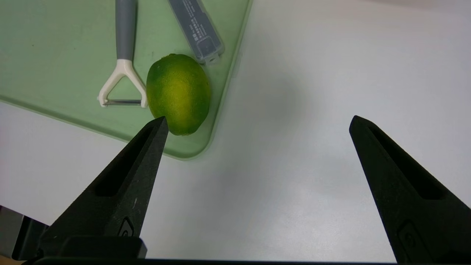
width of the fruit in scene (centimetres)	6.3
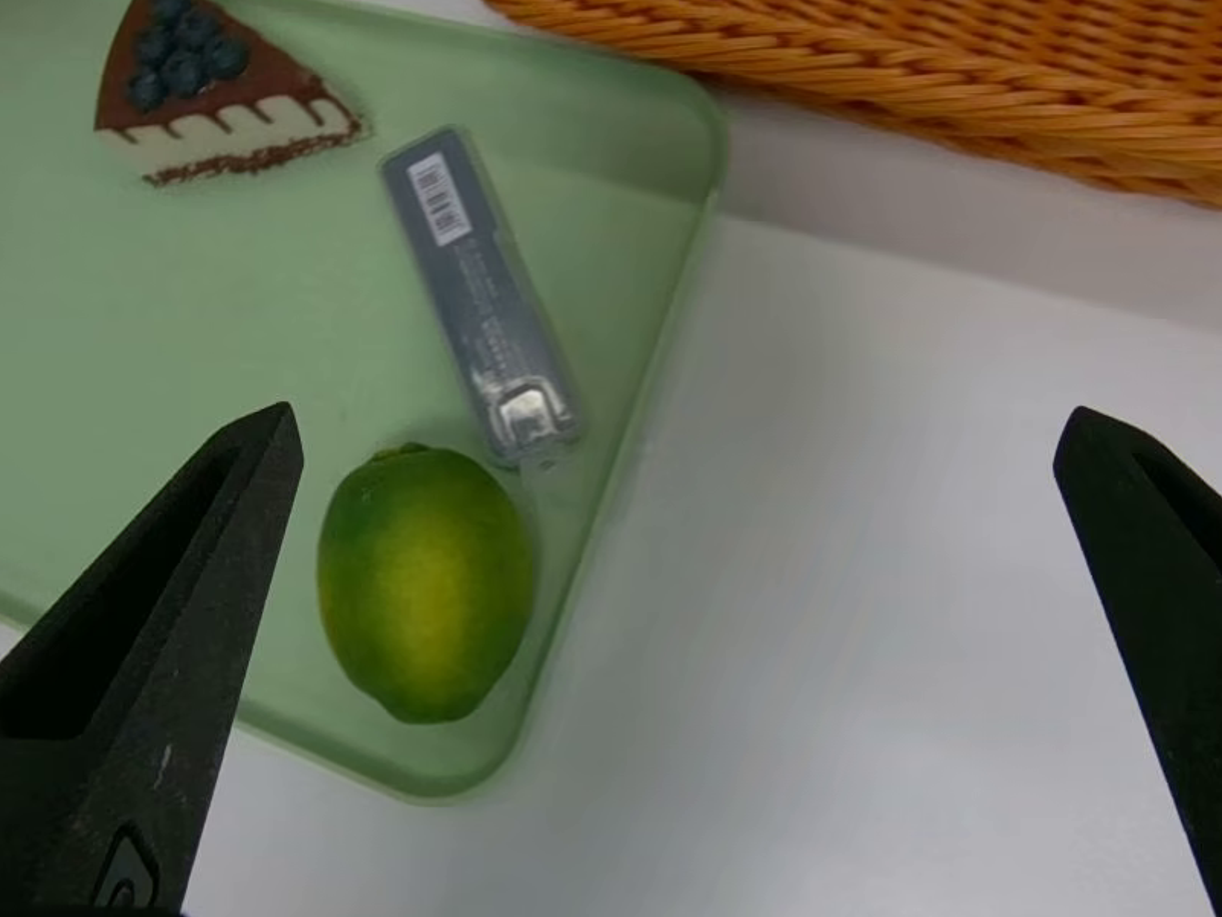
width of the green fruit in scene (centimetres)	6.4
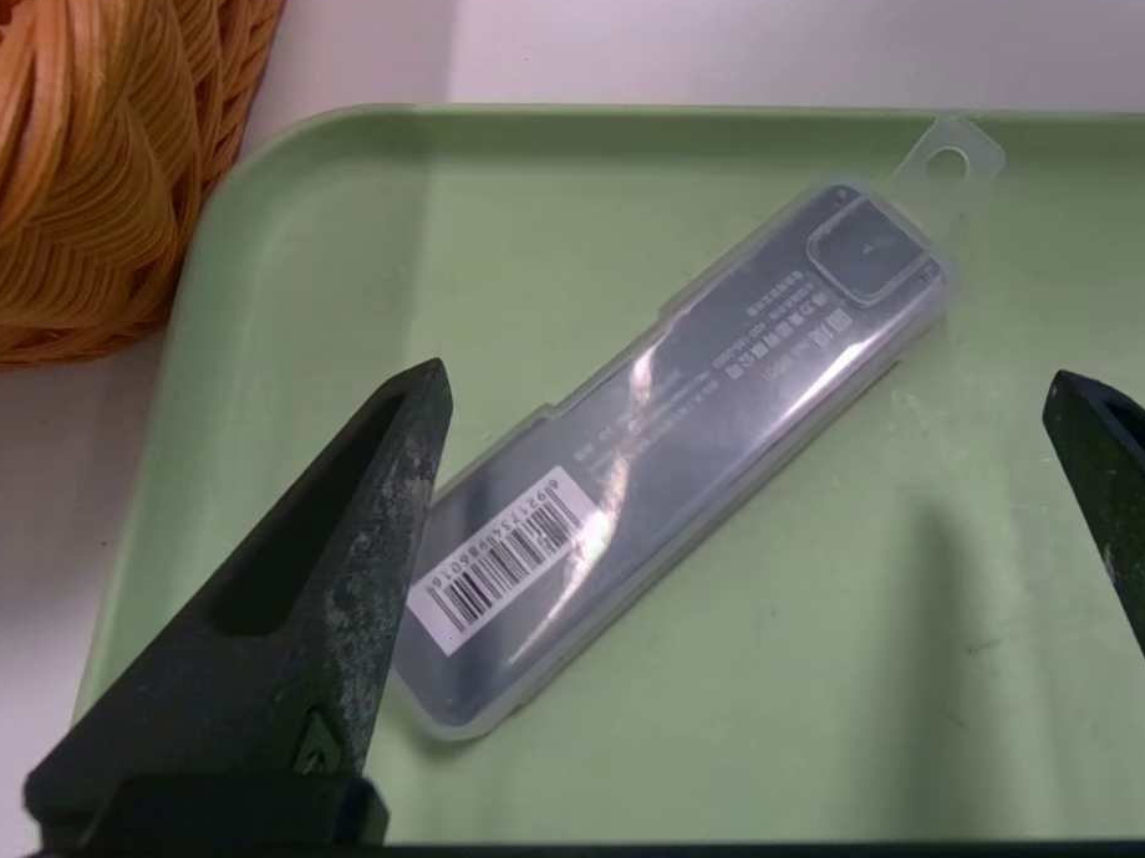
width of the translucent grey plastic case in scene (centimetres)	3.4
